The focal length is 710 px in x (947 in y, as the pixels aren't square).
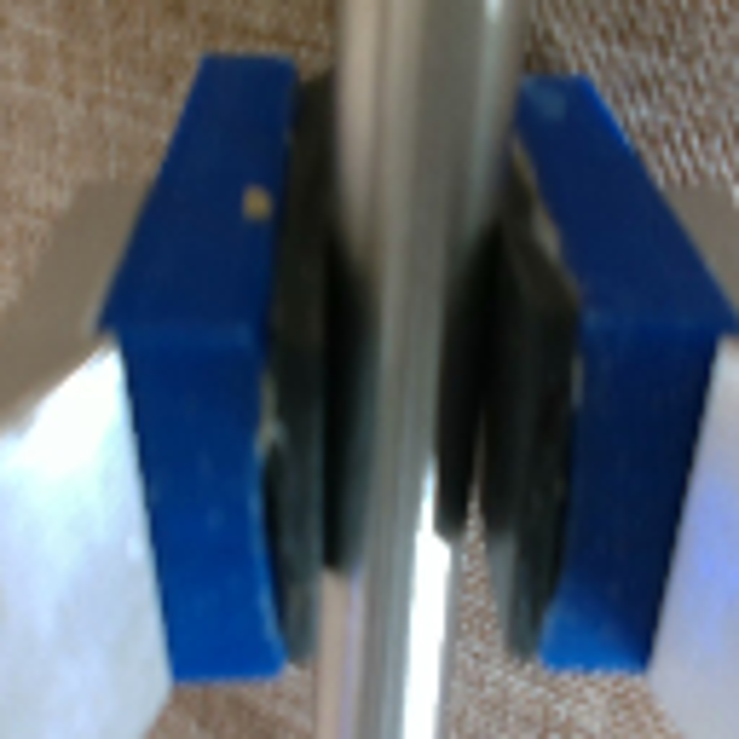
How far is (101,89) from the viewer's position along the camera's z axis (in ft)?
0.459

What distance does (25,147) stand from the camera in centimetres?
15.0

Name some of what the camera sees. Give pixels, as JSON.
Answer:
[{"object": "slim silver handle bar", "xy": [418, 176]}]

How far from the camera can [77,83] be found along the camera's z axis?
141mm

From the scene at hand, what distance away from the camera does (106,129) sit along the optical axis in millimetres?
142

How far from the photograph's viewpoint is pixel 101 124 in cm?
14.2
